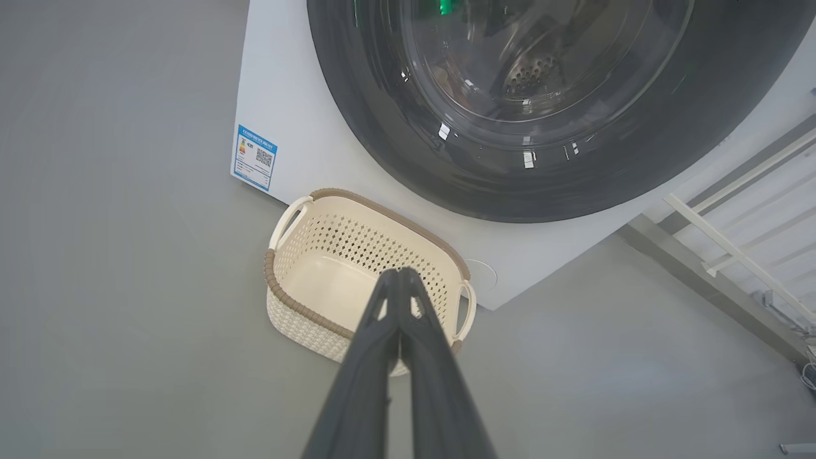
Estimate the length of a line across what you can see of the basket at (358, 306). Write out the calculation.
Physical span ≈ 22.4 cm
Endpoints: (332, 359), (403, 217)
Span in pixels = √((403 − 332)² + (359 − 217)²) = 159 px
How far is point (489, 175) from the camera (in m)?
0.388
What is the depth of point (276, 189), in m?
0.501
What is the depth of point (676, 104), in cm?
30.0
